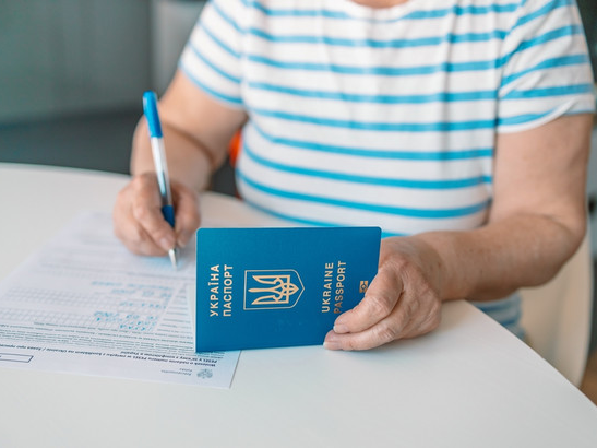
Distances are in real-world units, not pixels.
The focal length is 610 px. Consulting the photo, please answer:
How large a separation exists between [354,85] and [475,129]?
19cm

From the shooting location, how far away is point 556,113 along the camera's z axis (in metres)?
0.82

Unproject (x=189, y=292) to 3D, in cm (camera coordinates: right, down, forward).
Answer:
(-13, 8, 70)

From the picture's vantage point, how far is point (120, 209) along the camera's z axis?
2.61 ft

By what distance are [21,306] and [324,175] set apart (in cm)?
51

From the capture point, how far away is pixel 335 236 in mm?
575

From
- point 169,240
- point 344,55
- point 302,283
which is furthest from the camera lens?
point 344,55

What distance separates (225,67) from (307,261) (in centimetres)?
56

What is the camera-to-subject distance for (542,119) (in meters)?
0.83

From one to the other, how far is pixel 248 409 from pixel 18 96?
3.72 meters

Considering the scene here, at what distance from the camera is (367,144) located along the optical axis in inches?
37.4

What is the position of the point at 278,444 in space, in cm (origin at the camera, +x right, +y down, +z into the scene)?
(-2, 18, 49)

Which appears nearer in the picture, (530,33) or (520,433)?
(520,433)

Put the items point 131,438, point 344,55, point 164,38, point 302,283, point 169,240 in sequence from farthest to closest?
1. point 164,38
2. point 344,55
3. point 169,240
4. point 302,283
5. point 131,438

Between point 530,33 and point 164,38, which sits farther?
point 164,38

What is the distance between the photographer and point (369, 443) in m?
0.49

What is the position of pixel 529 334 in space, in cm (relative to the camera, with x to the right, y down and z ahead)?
(38, 18, 101)

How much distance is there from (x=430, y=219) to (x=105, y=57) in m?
3.60

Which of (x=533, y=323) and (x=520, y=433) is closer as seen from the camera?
(x=520, y=433)

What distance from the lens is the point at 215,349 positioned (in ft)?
1.96

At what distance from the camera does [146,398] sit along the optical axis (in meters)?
0.52

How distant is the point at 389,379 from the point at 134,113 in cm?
401

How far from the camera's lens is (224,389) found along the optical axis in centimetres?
54
